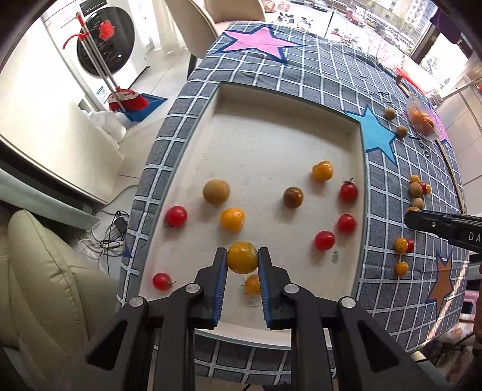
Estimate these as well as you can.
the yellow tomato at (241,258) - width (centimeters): 1.9
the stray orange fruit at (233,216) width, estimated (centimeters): 2.4
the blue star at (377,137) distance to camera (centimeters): 24.8
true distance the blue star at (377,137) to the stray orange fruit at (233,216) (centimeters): 28.6
